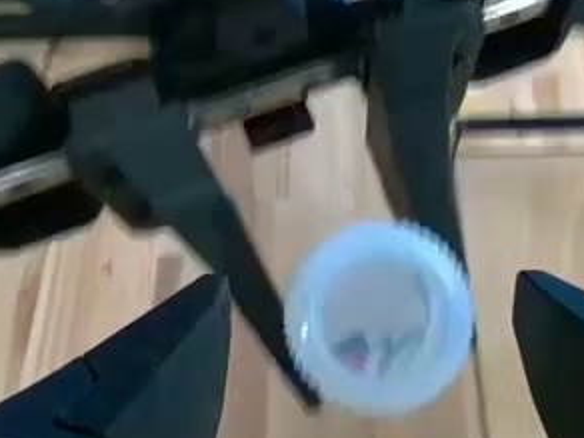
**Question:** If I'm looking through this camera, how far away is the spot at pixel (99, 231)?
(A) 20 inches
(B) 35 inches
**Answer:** (A) 20 inches

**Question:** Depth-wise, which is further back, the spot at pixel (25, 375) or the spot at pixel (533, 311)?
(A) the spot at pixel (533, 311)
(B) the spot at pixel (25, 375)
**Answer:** (B) the spot at pixel (25, 375)

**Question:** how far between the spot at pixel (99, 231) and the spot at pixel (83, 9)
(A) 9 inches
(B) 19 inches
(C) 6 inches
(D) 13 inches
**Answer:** (A) 9 inches

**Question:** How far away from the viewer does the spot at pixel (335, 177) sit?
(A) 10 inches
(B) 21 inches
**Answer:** (B) 21 inches

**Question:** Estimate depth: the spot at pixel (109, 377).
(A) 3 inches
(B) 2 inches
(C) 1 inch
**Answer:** (A) 3 inches

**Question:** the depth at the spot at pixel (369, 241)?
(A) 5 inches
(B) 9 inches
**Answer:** (A) 5 inches

